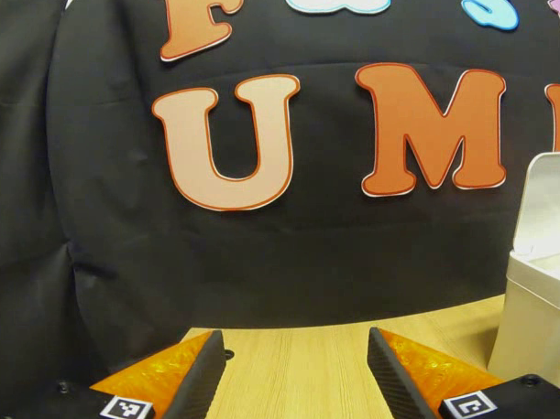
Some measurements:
spatial distance the point at (280, 195) to the table located at (294, 413): 470 mm
the point at (327, 38) distance from lens: 485 mm
line length the point at (342, 364) to the point at (183, 126): 644 mm
greater camera distance (the point at (295, 37), the table located at (294, 413)): the point at (295, 37)
sensor-to-point at (183, 126) distance: 563 mm
distance camera to the point at (358, 149): 546 mm
depth to the point at (239, 157): 571 mm
